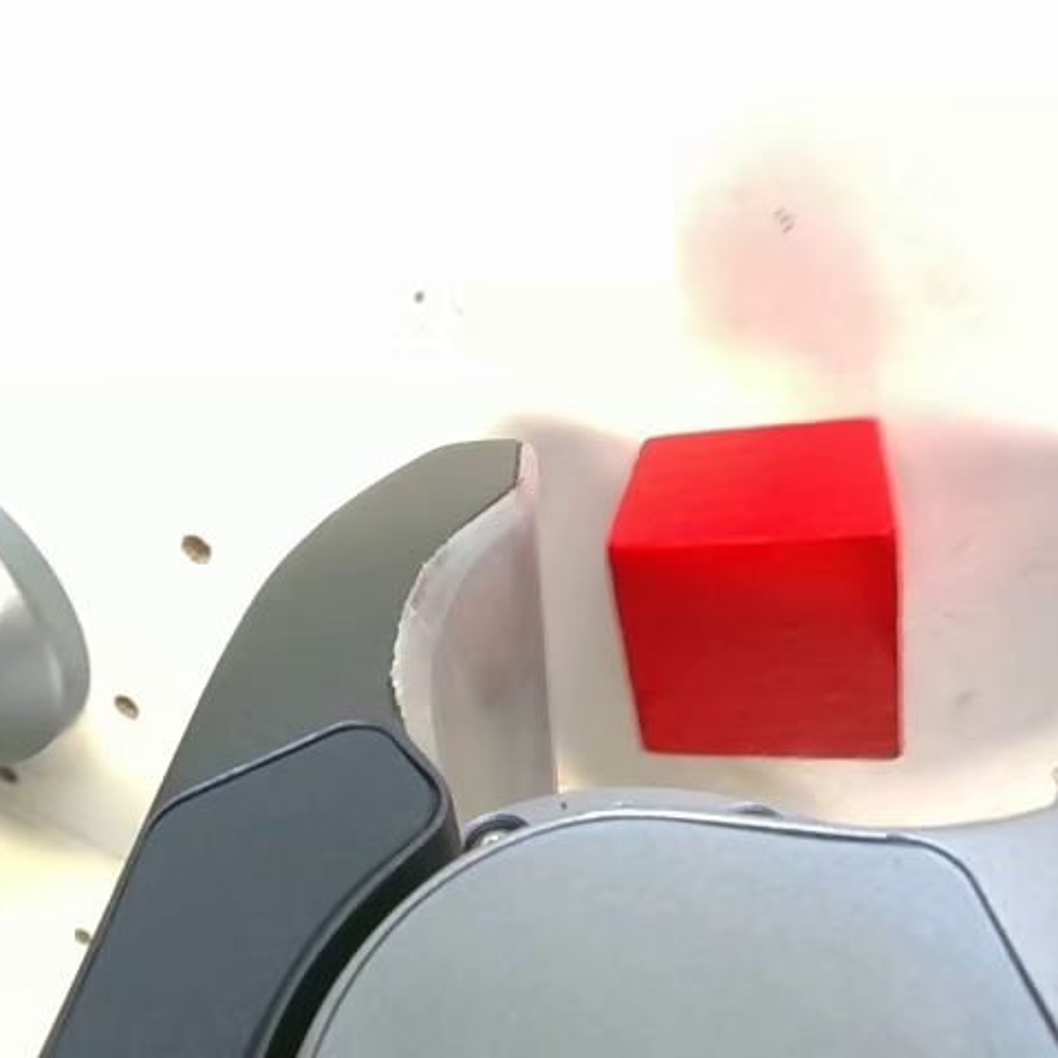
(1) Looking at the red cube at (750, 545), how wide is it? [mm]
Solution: Around 39 mm.
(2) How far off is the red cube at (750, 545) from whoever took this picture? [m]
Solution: Around 0.120 m.
